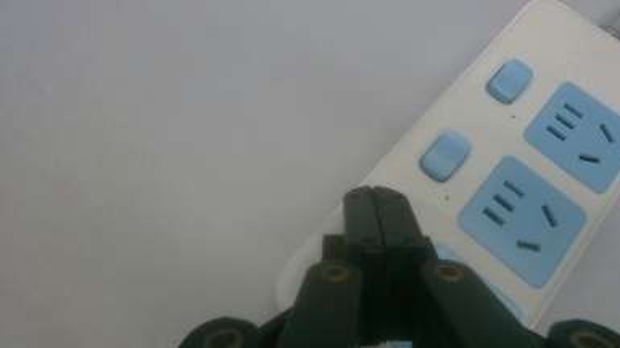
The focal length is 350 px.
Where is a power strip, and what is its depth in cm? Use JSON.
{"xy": [512, 163], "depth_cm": 12.2}
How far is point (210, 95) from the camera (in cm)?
15.7
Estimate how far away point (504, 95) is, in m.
0.130
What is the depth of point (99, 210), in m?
0.139
